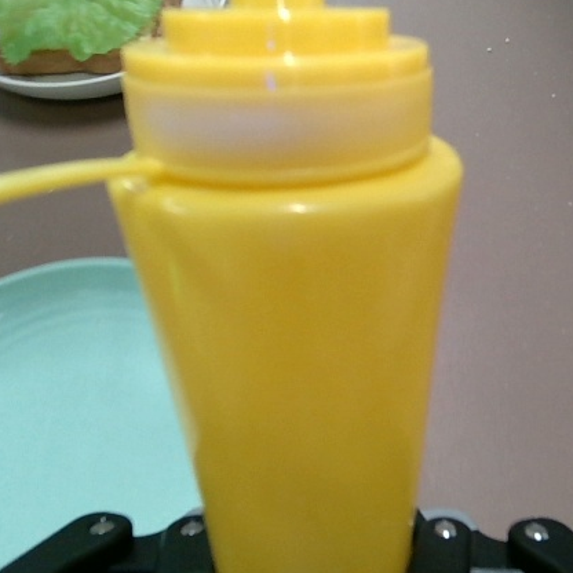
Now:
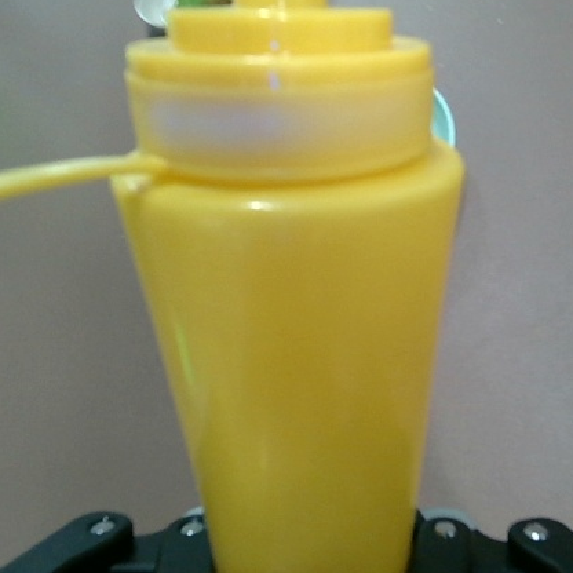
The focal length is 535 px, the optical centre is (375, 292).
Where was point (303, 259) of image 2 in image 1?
moved
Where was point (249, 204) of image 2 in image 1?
moved
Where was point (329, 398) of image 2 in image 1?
moved
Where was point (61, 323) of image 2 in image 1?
out of view
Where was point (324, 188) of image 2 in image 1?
moved
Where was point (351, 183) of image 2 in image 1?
moved
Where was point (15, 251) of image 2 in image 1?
out of view
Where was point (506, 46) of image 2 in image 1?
hidden
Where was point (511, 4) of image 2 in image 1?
hidden
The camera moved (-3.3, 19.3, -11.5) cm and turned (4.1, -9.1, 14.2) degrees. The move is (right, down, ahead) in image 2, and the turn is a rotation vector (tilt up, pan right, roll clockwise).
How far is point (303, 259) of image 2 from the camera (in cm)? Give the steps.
Match in image 1: it moved, so can't triangulate
Depth ≈ 6.8 cm
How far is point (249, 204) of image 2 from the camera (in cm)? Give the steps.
Match in image 1: it moved, so can't triangulate
Depth ≈ 6.6 cm
